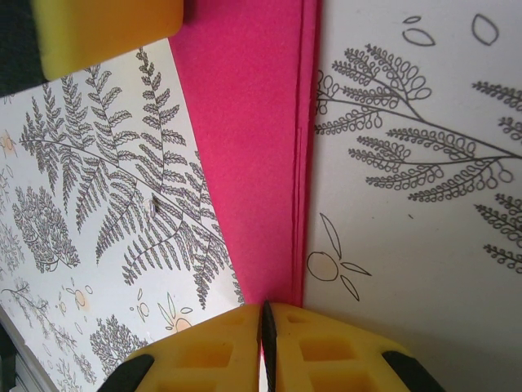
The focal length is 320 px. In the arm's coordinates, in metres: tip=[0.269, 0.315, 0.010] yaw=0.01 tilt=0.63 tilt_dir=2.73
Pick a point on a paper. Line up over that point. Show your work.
Paper: pixel (245, 122)
Going straight down, the gripper lands at: (269, 315)
Offset right in the picture ≈ -0.004 m
Offset up in the picture ≈ 0.056 m
Picture right, in the arm's axes = (cos(yaw), sin(yaw)) = (cos(0.01), sin(0.01)) = (1.000, 0.010)
Picture up, in the arm's axes = (-sin(yaw), cos(yaw)) = (-0.010, 1.000)
Move = offset right × picture right + offset up × picture up = -0.004 × (1.000, 0.010) + 0.056 × (-0.010, 1.000) = (-0.005, 0.056) m
Target = tip + move = (0.269, 0.315) + (-0.005, 0.056) = (0.264, 0.371) m
Distance to move = √((-0.005)² + 0.056²) = 0.056 m
Lined up before moving (within 0.02 m)? 0.056 ≥ 0.02, so no
